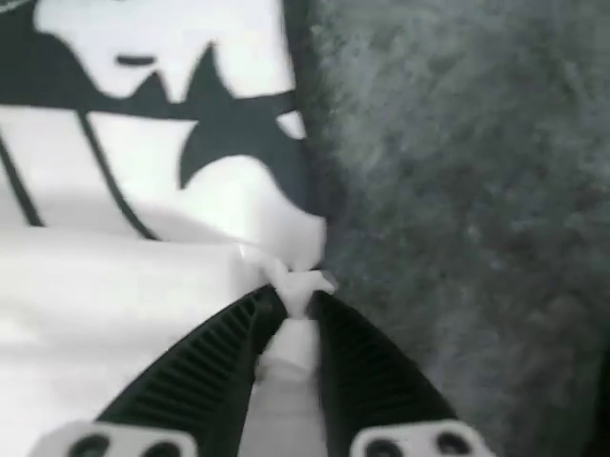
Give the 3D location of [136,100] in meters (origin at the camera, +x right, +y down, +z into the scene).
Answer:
(-0.046, -0.034, 0.113)

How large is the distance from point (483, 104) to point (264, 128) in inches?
2.49

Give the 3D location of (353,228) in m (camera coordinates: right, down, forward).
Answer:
(0.012, 0.000, 0.130)

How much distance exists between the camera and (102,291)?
0.122m

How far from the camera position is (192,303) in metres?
0.125

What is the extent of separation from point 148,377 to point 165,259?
0.136ft

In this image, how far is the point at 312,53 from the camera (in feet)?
0.388

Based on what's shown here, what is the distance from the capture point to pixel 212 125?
11.7cm

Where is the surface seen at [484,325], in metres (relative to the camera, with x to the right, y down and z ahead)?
(0.055, 0.031, 0.139)

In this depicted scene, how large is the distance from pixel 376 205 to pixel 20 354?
0.113 m

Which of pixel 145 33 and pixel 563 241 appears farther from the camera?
pixel 563 241

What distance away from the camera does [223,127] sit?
0.118 metres

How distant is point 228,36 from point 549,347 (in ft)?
0.452

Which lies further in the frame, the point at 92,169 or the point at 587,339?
the point at 587,339

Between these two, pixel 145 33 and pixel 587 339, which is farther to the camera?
pixel 587 339

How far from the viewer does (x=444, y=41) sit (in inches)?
4.71

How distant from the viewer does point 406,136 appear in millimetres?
125

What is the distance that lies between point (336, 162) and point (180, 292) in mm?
59

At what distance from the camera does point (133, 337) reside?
12.5 centimetres

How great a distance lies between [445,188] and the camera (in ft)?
0.422

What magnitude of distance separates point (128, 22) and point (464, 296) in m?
0.125
